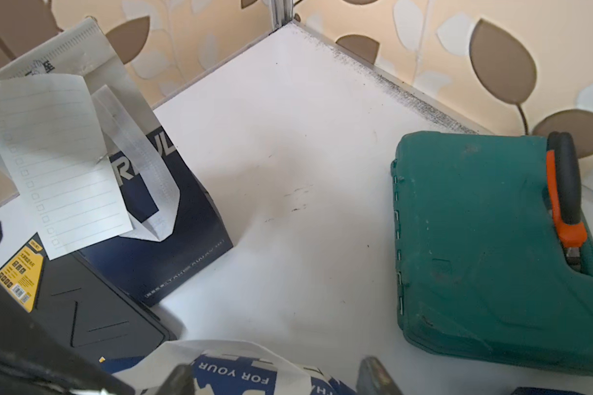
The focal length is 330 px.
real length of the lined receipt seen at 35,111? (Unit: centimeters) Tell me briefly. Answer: 13.1 cm.
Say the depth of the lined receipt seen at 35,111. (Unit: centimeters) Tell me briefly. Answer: Estimated at 23.1 cm.
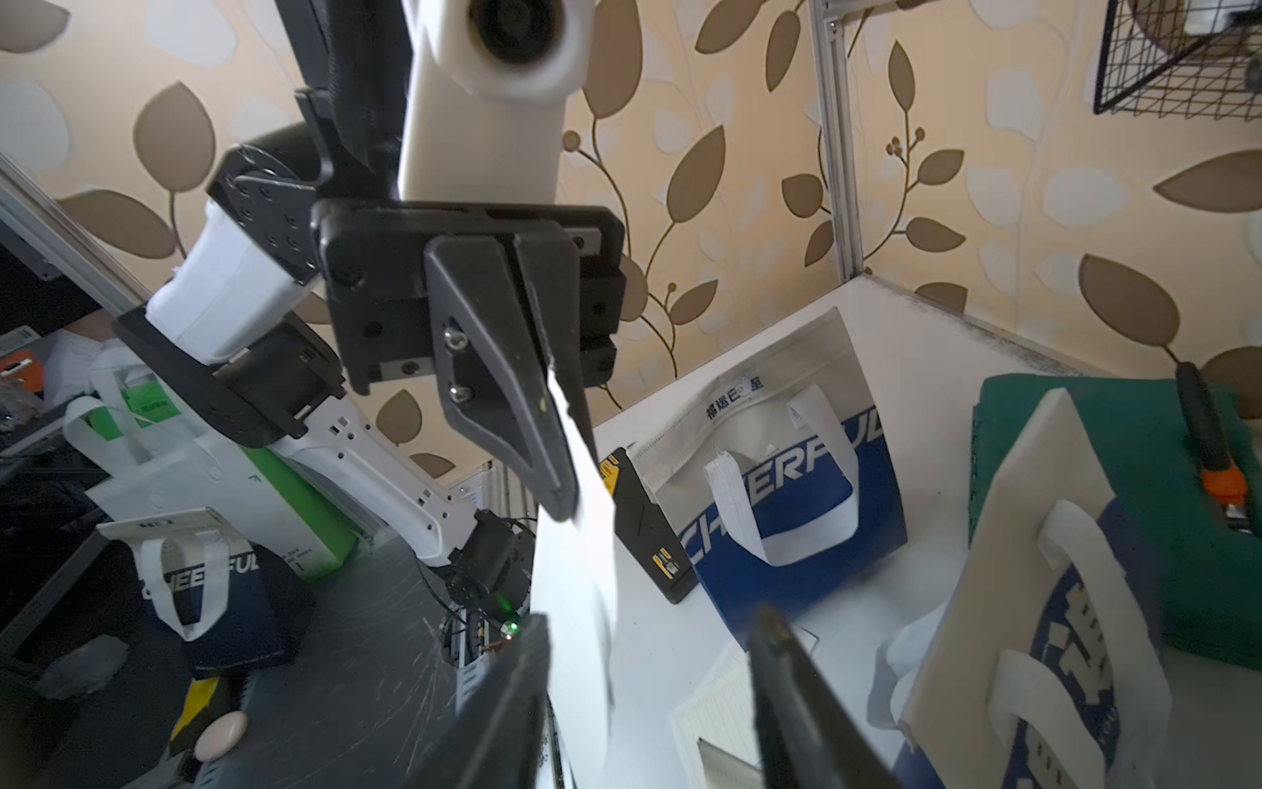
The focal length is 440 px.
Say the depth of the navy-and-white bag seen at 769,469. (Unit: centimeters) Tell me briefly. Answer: Estimated at 35.6 cm.
